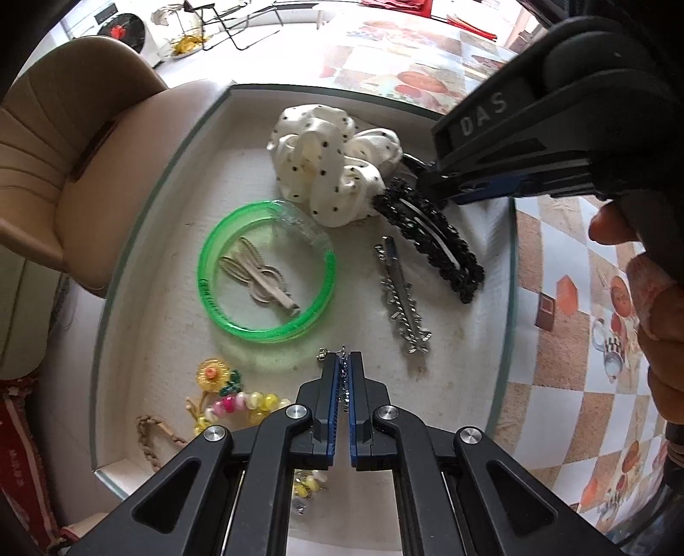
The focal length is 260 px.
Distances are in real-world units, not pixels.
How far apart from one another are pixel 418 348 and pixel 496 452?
0.267 feet

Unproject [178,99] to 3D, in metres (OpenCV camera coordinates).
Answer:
(-0.341, -0.392, 0.347)

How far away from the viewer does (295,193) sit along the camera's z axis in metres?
0.126

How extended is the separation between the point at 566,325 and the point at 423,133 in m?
0.177

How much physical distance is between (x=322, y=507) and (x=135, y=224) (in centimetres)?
19.5

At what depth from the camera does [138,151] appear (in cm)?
31.4

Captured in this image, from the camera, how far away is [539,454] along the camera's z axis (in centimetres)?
12.3

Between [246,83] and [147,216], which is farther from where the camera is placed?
[246,83]

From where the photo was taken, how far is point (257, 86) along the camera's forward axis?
0.142 meters

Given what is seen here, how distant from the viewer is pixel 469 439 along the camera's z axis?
0.060m

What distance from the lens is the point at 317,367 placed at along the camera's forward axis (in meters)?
0.131

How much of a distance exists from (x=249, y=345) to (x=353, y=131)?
141mm

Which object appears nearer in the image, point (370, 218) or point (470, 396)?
point (470, 396)

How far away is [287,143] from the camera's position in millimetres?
122

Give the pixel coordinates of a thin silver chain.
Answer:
[342, 378]

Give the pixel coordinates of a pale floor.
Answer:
(299, 39)

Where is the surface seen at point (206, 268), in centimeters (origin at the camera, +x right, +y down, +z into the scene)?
(-7.7, -1.3, 13.1)

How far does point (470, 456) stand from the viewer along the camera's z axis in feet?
0.175

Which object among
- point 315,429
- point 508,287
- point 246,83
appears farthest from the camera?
point 246,83
